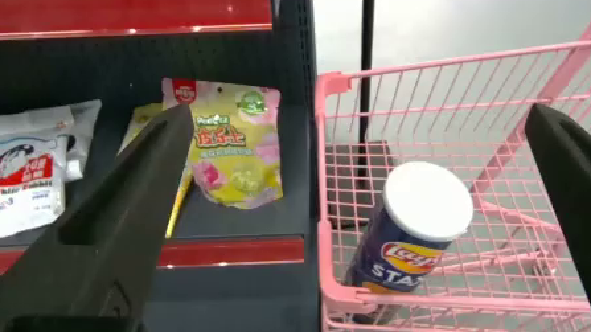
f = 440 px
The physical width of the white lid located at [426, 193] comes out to 0.067 m.
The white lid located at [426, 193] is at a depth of 0.332 m.
